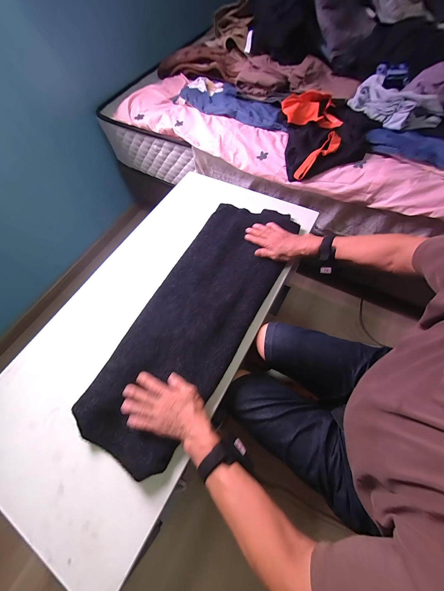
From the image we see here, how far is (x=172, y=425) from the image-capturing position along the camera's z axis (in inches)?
16.38

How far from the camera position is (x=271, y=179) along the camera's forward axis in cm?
70.1

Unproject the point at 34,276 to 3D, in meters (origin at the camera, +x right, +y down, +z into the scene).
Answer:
(-1.014, -0.100, 1.209)

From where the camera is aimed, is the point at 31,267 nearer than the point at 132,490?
No

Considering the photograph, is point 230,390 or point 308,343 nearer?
point 308,343

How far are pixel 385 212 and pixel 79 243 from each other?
1408mm

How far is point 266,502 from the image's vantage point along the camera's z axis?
0.311 meters

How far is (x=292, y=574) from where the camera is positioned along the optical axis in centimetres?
24.4

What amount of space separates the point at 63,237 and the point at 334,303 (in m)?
1.411

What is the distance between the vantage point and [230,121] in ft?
2.447

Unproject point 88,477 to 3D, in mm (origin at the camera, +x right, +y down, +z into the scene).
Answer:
(-264, 362, 443)

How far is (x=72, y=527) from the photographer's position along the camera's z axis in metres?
0.412

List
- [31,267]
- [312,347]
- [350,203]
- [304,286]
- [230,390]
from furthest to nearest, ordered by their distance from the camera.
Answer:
1. [31,267]
2. [304,286]
3. [350,203]
4. [230,390]
5. [312,347]

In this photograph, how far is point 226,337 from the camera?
0.517 metres

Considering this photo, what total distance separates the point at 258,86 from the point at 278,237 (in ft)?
1.969

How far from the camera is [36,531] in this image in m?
0.407

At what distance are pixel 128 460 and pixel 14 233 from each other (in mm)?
1237

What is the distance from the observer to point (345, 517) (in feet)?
1.320

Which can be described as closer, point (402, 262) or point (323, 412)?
point (402, 262)

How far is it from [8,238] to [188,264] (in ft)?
3.537

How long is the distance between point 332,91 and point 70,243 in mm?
1381

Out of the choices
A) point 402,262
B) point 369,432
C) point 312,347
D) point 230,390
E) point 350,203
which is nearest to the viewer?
point 369,432

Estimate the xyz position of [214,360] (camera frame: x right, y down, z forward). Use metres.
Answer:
(-0.017, 0.144, 0.497)
